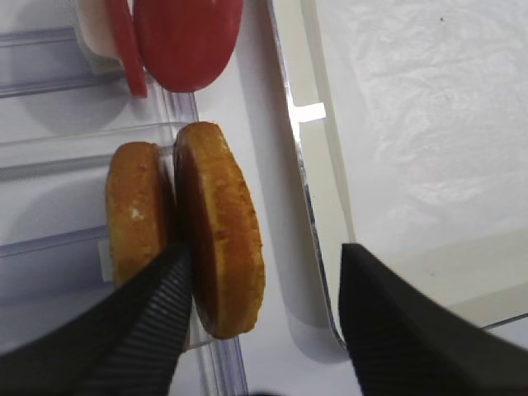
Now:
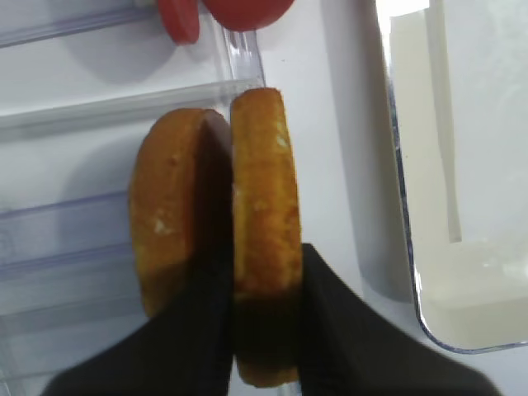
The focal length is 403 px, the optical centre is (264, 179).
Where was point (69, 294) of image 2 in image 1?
[2, 341]
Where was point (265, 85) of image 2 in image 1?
hidden
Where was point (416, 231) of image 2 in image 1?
[325, 256]
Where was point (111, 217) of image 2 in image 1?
[53, 257]
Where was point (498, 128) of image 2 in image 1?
[376, 172]
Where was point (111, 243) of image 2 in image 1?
[51, 284]
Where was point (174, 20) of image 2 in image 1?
[135, 75]
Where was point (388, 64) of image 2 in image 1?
[293, 123]
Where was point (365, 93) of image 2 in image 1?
[277, 146]
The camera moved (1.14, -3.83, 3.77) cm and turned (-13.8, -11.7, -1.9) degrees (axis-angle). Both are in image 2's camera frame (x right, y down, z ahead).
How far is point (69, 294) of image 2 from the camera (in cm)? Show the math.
Same point in image 1: (2, 341)
Lens distortion: small
Corrected for the turn = (2, 341) rotated by (13.8, 11.7, 1.9) degrees = (115, 220)
Shift in y = 220 − 294 = -74 px
Pixels from centre = 220 − 179 = 41 px
Depth = (focal length × move down − pixels from centre × move ahead) ÷ shift = (403 × (-3.83) − 41 × 3.77) ÷ (-74) = (-1543.49 − 154.57) ÷ (-74) = -1698.06 ÷ (-74) = 22.9 cm
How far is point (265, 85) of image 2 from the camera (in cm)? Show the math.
Same point in image 1: hidden, so can't triangulate
Depth by eye ≈ 20.5 cm
